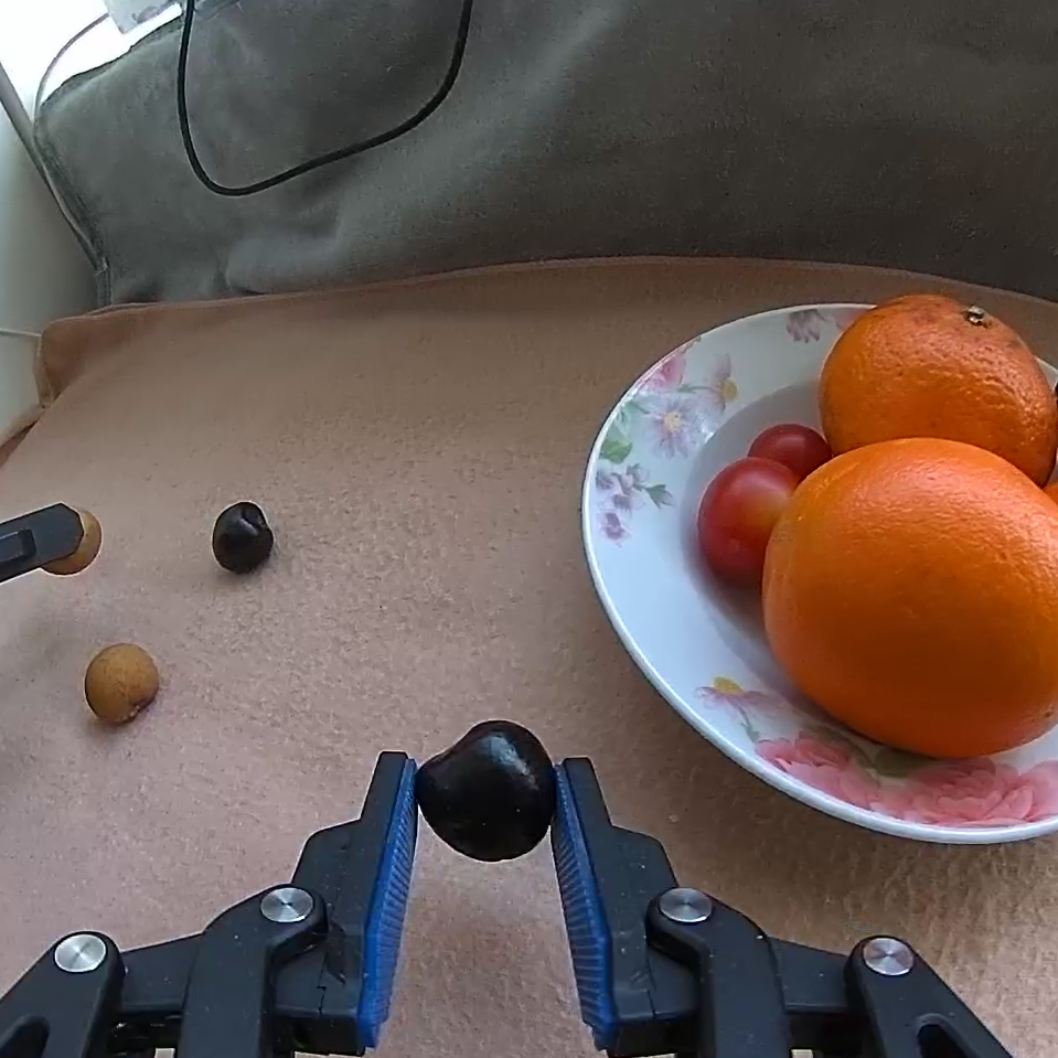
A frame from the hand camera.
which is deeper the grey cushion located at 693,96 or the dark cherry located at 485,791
grey cushion

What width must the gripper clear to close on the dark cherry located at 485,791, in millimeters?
24

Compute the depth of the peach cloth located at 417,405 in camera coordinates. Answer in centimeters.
26.9

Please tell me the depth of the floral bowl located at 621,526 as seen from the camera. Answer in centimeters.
16.9

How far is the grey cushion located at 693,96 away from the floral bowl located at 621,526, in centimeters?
17.4

